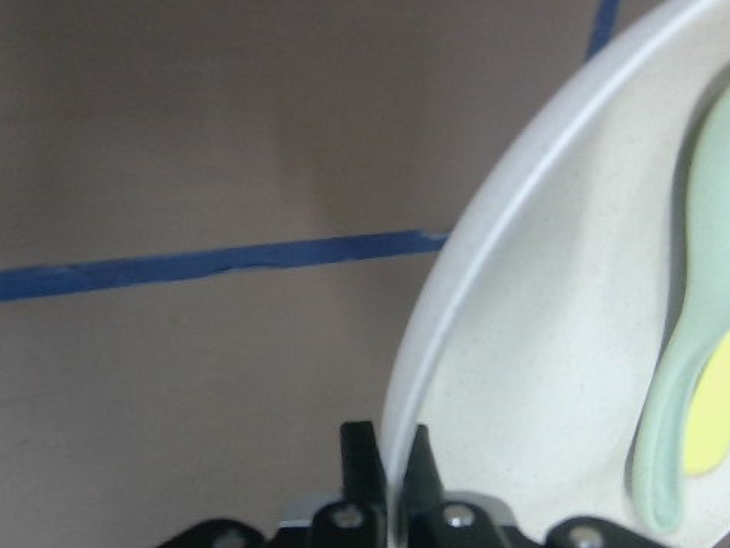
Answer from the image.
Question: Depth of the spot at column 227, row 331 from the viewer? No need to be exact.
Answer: 244 mm

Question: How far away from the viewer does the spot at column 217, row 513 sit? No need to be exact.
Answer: 276 mm

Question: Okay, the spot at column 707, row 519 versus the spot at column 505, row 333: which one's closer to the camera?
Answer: the spot at column 505, row 333

